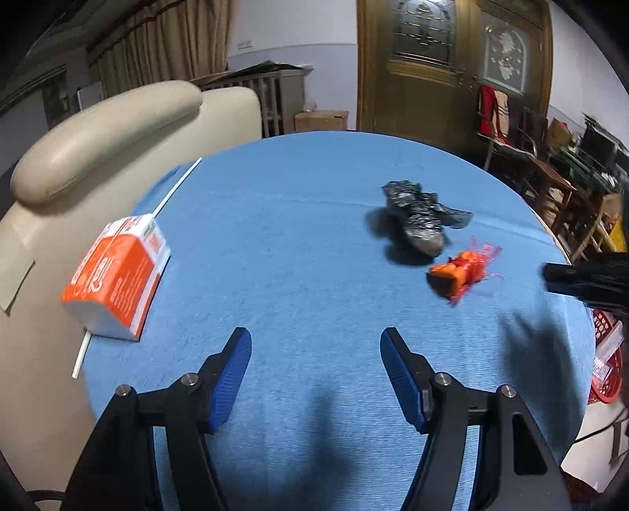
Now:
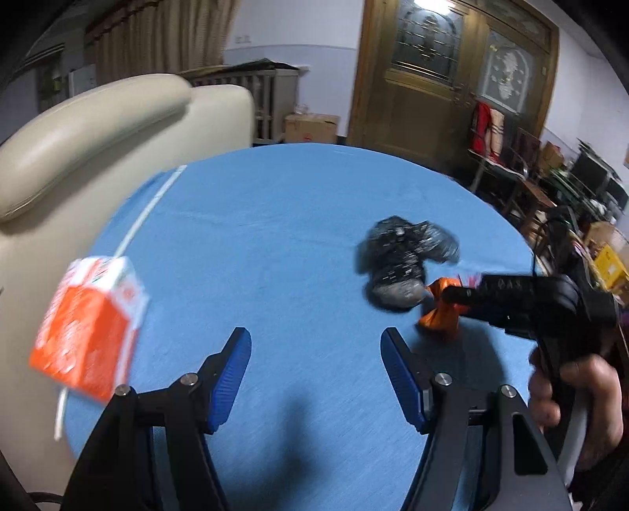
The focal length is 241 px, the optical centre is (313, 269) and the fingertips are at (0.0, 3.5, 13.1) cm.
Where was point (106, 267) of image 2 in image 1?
[137, 220]
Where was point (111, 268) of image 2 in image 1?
[141, 220]
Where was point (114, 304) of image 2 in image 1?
[143, 247]
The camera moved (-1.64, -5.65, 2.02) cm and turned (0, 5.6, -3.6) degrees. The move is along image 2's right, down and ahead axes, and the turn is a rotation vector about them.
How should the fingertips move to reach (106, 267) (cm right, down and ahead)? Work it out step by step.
In image 1: (137, 220)
Lens distortion: too large to triangulate
Estimated depth ≈ 16.6 cm
Right of the camera ≈ -19.6 cm
Down from the camera ≈ -0.3 cm
Offset = (right, down, depth) − fingertips = (-19.6, -0.3, 16.6) − (0.0, 3.5, 13.1) = (-19.6, -3.8, 3.5) cm
Would the fingertips close on that exact spot? no
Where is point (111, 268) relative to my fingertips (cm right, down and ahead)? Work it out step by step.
In image 1: (141, 220)
Lens distortion: too large to triangulate
Estimated depth ≈ 16.7 cm
Right of the camera ≈ -18.9 cm
Down from the camera ≈ -0.1 cm
Offset = (right, down, depth) − fingertips = (-18.9, -0.1, 16.7) − (0.0, 3.5, 13.1) = (-18.9, -3.6, 3.6) cm
Would the fingertips close on that exact spot? no
